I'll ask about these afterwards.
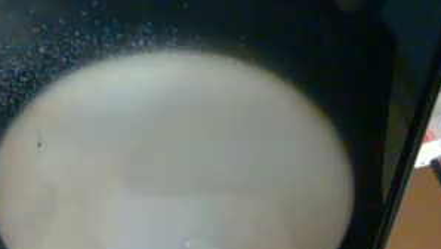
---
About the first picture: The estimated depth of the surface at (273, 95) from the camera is 7.0 cm.
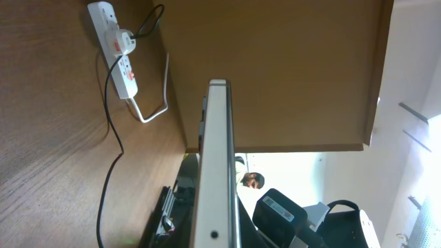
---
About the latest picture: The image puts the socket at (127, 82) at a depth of 52.7 cm.
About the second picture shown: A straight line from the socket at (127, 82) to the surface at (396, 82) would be 252.2 cm long.
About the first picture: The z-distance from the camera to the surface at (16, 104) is 6.7 cm.
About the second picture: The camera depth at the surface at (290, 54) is 82.8 cm.
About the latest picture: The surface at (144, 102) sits 65.8 cm from the camera.
